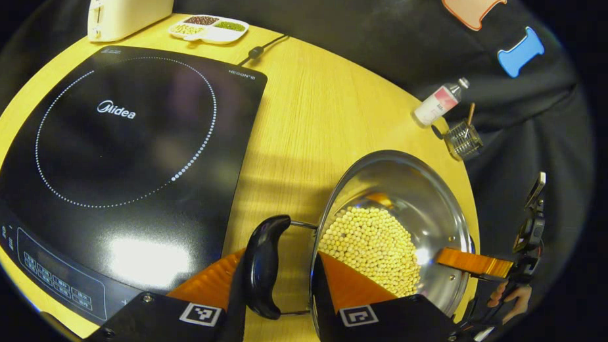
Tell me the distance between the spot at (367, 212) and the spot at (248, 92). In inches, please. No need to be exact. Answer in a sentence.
It comes to 8 inches.
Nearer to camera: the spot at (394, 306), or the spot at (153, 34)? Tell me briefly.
The spot at (394, 306), I think.
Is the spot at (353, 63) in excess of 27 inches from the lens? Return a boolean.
False
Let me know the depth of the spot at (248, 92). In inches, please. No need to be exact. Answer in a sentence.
I'd estimate 8 inches.
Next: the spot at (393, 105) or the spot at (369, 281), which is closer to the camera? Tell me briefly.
The spot at (369, 281).
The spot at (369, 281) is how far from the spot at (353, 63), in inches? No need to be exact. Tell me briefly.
Approximately 22 inches.
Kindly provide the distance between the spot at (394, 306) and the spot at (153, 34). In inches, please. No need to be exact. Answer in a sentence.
It comes to 21 inches.
